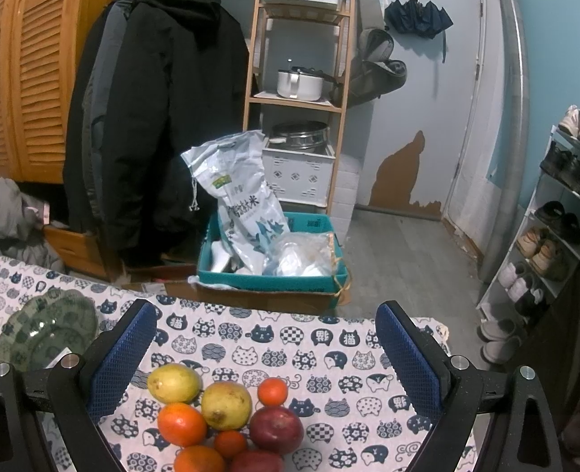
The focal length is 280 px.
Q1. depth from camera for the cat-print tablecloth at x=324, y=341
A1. The depth is 17.9 in.

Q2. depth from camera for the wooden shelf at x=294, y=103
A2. The depth is 29.4 in.

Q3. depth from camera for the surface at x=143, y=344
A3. The depth is 3.6 in.

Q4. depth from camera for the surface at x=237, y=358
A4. The depth is 16.4 in.

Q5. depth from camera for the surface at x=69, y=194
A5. The depth is 24.8 in.

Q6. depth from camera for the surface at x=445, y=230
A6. The depth is 67.1 in.

